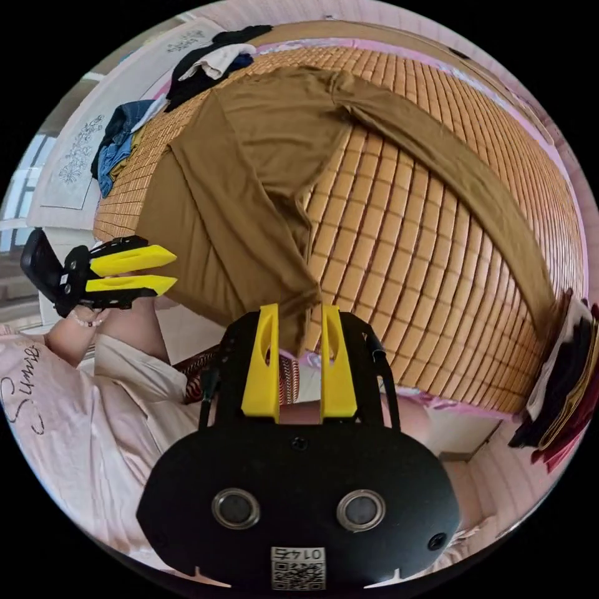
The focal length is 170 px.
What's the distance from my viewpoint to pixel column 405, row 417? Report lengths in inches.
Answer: It's 7.7 in away.
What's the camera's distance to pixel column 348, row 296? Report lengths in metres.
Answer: The depth is 0.201 m.
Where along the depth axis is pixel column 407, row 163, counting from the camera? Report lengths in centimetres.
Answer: Looks like 15.9 cm.
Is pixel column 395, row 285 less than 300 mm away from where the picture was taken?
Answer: Yes.
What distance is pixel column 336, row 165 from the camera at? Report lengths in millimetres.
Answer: Somewhere near 186 mm.
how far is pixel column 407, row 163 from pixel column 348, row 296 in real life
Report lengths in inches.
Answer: Around 7.9 in.
